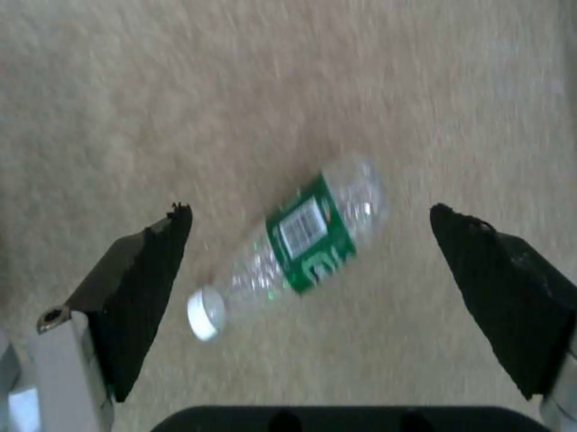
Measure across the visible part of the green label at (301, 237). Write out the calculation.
True span ≈ 5.5 cm
Endpoints: (274, 251), (340, 219)
Span in pixels = √((340 - 274)² + (251 - 219)²) = 73 px
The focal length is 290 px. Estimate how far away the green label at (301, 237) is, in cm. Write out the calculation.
Distance = focal length · true span / span in pixels = 290 · 5.5 / 73 = 21.8 cm
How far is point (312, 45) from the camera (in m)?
0.264
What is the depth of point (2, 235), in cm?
27.0
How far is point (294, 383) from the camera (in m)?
0.278
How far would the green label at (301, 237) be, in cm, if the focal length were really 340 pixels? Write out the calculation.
Distance = focal length · true span / span in pixels = 340 · 5.5 / 73 = 25.6 cm
